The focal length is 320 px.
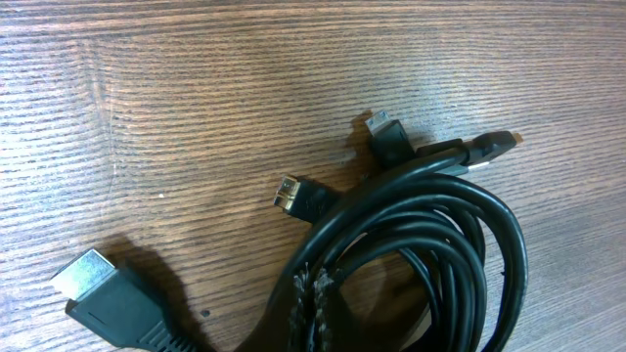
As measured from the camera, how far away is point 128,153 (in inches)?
4.11

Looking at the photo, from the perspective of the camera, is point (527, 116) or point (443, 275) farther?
point (527, 116)

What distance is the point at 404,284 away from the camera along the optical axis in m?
0.151

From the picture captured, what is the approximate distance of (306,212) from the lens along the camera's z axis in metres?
0.117

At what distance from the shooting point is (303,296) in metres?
0.089

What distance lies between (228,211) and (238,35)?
0.063 m

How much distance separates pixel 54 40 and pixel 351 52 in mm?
99

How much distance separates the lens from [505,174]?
0.546 ft

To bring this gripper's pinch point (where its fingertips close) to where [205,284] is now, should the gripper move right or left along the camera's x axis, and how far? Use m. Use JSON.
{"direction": "left", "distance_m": 0.039}

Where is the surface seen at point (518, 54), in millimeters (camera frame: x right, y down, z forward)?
(104, -62, 159)

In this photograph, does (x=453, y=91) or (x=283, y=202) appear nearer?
(x=283, y=202)

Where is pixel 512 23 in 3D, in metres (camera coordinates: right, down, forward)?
(0.098, -0.076, 0.155)

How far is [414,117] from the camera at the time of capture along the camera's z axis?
14.2cm

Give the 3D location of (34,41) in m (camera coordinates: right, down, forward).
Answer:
(-0.082, -0.040, 0.092)

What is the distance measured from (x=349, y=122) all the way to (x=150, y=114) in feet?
0.243

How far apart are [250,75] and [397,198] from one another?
6.9cm

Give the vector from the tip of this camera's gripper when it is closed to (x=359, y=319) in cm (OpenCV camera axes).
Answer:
(2.2, 3.2, 5.0)

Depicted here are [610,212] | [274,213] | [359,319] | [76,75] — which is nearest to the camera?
[76,75]

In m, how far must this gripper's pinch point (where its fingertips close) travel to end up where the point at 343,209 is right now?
0.028

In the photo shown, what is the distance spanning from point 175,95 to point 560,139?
20.1 cm

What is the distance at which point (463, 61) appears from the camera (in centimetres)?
14.7

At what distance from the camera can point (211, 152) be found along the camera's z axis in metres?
0.114

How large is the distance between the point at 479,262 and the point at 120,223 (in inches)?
5.47

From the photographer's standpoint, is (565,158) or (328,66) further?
(565,158)

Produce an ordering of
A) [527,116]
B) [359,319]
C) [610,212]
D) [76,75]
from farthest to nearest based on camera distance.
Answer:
[610,212] → [527,116] → [359,319] → [76,75]

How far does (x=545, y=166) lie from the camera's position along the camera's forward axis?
177mm

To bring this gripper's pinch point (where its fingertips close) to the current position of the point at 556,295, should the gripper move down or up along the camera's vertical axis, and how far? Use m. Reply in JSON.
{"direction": "down", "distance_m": 0.040}
